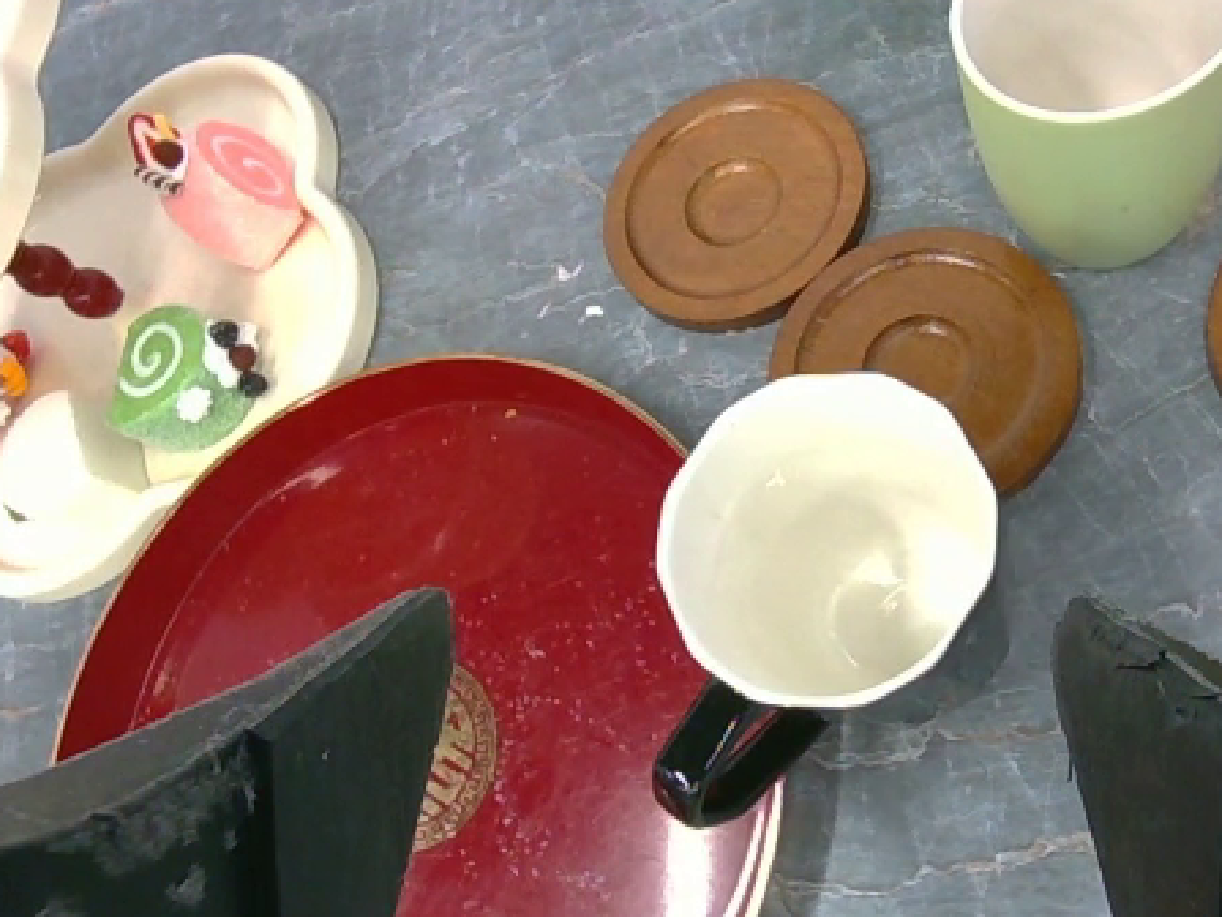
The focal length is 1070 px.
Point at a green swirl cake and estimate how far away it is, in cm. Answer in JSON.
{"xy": [186, 367], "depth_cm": 44.7}
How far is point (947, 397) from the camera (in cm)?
37.1
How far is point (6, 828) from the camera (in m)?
0.073
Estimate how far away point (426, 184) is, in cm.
49.0
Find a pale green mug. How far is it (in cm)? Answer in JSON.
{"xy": [1103, 9], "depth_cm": 33.4}
